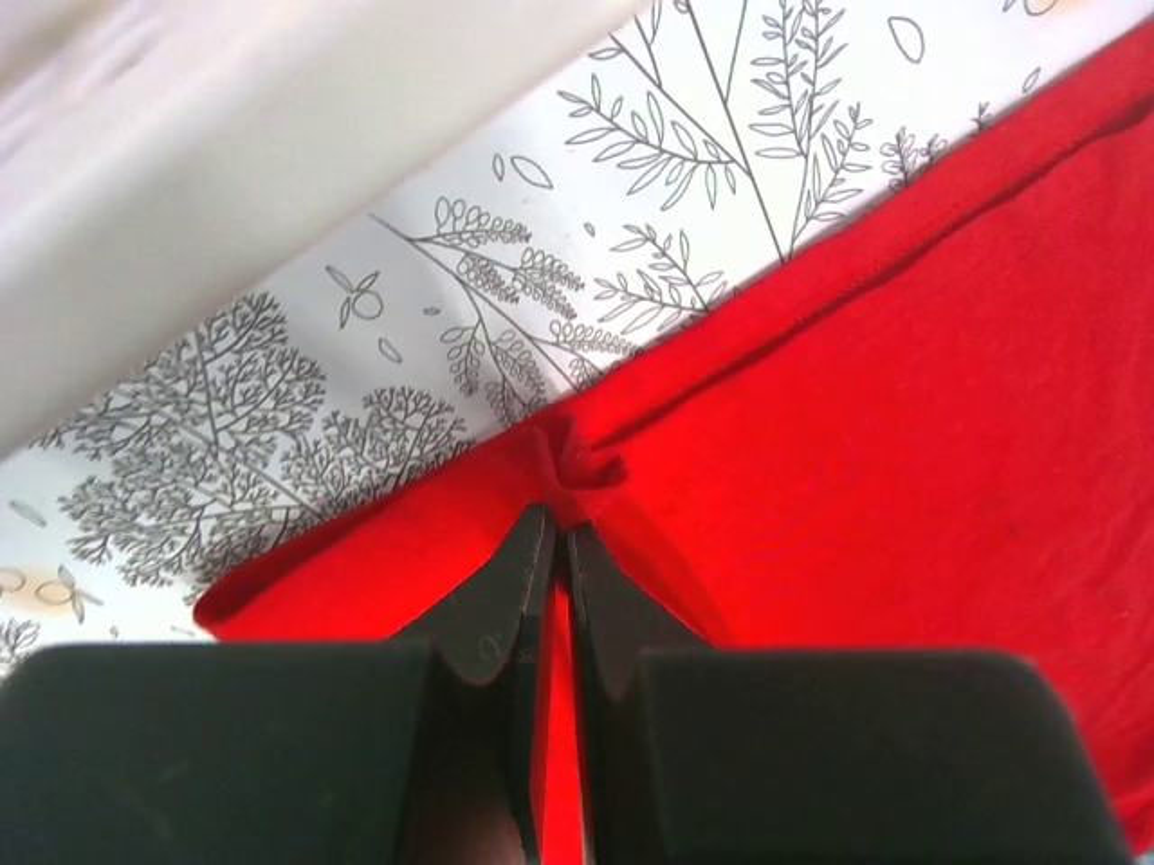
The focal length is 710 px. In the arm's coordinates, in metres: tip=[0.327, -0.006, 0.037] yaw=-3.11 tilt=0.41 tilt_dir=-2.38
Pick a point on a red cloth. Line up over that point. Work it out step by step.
Red cloth: at (895, 449)
Where the gripper would land: (538, 486)
Offset right in the image ≈ 0.107 m
Offset up in the image ≈ -0.016 m, ignoring height (the point only appears above the landing spot because of the viewpoint)
Image right, in the arm's axes = (cos(yaw), sin(yaw)) = (cos(-3.11), sin(-3.11)) = (-1.000, -0.032)
Image up, in the arm's axes = (-sin(yaw), cos(yaw)) = (0.032, -1.000)
Move = offset right · image right + offset up · image up = 0.107 · (-1.000, -0.032) + (-0.016) · (0.032, -1.000) = (-0.108, 0.013) m
New position = tip + move = (0.327, -0.006) + (-0.108, 0.013) = (0.219, 0.007) m
Length of the move = √((-0.108)² + 0.013²) = 0.109 m
Lined up before moving (within 0.02 m)? 0.109 ≥ 0.02, so no
